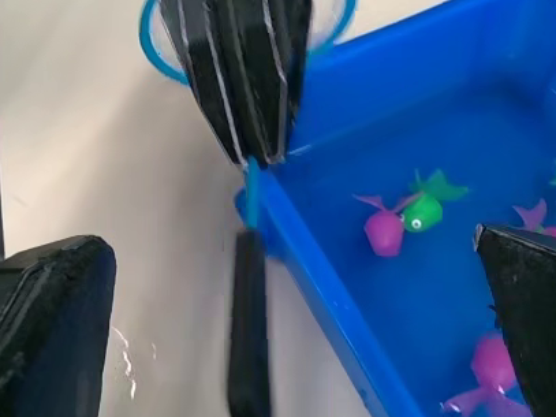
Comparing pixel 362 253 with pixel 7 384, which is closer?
pixel 7 384

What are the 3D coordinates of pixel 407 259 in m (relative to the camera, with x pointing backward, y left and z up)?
(-0.256, -0.062, -0.024)

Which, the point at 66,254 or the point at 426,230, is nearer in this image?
the point at 66,254

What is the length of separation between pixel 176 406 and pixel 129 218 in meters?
0.119

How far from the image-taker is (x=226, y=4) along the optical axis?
118mm

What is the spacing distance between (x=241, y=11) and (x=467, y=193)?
0.635 ft

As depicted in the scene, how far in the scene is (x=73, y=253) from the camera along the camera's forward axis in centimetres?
8.3

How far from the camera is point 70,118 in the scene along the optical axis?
0.377 meters

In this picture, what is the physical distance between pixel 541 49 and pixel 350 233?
0.145 m

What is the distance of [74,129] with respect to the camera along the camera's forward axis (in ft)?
1.214

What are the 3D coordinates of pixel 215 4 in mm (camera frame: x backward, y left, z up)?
(-119, 14, 45)

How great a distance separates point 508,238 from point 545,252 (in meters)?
0.011

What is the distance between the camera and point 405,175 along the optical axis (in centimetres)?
28.4

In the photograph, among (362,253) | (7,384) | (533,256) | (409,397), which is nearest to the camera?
(7,384)

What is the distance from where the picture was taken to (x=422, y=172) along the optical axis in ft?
0.934

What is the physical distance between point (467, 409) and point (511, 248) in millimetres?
164

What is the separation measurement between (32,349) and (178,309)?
8.69 inches

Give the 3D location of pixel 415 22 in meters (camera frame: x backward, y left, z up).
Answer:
(-0.266, -0.068, 0.091)

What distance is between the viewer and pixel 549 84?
0.966 feet

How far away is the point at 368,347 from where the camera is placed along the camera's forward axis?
0.184m

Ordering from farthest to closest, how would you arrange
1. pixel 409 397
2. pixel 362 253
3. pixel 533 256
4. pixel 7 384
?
1. pixel 362 253
2. pixel 409 397
3. pixel 533 256
4. pixel 7 384

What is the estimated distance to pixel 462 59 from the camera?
0.293 meters
